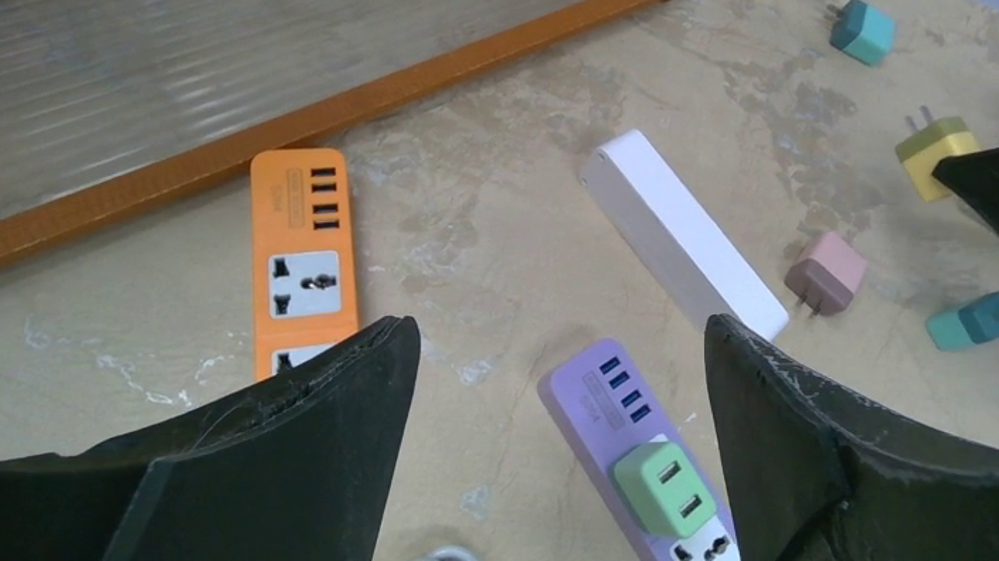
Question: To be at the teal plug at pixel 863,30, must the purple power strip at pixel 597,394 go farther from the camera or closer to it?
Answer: farther

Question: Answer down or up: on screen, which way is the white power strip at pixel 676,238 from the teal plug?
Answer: down

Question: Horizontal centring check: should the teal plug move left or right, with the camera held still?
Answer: left

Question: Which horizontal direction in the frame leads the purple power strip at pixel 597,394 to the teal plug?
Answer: right

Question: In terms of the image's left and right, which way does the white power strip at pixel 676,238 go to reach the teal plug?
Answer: right

